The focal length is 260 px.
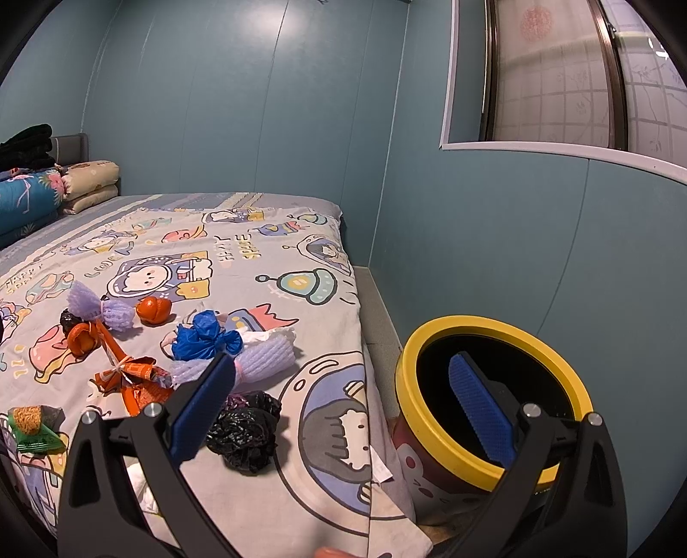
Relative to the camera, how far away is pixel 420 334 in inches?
12.04

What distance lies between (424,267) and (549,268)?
2.028 ft

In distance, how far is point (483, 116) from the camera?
797 millimetres

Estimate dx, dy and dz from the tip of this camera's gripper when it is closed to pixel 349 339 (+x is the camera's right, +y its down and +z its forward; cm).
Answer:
(0.8, 5.6, 26.4)

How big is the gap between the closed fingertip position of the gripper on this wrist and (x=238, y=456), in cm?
14.7

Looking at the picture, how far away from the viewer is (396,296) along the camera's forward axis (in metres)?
1.278

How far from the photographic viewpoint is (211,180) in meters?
1.568

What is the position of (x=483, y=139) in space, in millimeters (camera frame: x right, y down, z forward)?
(543, -541, 817)

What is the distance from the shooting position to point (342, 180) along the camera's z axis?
1665mm

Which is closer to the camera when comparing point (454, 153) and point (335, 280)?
point (335, 280)

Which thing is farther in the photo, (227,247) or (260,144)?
(260,144)

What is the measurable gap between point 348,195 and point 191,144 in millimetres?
1182

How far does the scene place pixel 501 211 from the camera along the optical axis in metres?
0.547

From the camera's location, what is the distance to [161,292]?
430 millimetres

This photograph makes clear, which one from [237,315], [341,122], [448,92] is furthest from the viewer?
[341,122]

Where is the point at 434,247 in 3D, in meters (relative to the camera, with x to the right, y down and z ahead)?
(0.333, -0.113, 0.921)

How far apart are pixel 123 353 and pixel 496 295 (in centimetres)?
71.2

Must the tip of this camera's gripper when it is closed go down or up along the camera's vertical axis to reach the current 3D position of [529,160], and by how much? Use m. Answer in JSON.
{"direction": "up", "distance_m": 0.297}

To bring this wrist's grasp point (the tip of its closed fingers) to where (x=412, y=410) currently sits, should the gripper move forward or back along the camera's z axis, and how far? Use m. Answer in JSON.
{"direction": "forward", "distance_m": 0.075}

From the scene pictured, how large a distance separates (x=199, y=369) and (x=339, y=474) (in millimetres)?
172

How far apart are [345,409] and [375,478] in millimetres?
88

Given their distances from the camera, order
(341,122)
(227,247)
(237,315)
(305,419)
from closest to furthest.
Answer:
(305,419), (237,315), (227,247), (341,122)

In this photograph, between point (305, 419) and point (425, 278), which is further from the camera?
point (425, 278)

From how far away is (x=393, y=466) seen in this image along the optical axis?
0.714ft

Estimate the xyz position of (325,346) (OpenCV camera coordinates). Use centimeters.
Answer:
(-2.6, 9.7, 36.8)

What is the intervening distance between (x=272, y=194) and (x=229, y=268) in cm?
119.9

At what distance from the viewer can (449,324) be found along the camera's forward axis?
0.338 metres
